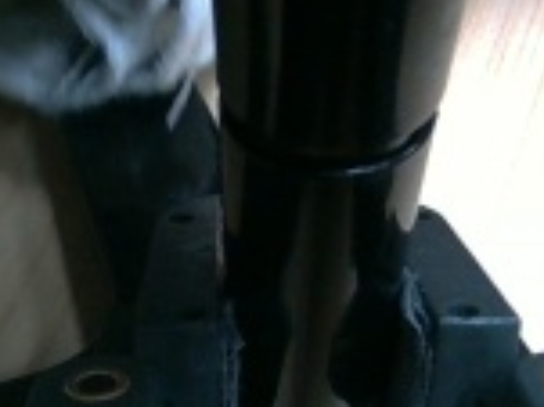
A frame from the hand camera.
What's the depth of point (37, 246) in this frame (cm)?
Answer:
Roughly 14.8cm.
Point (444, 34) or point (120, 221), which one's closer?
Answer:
Point (444, 34).
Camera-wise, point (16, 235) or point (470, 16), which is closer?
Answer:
Point (16, 235).
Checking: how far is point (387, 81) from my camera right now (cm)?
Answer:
Roughly 6.3cm.
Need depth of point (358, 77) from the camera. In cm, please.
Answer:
Roughly 6.3cm.
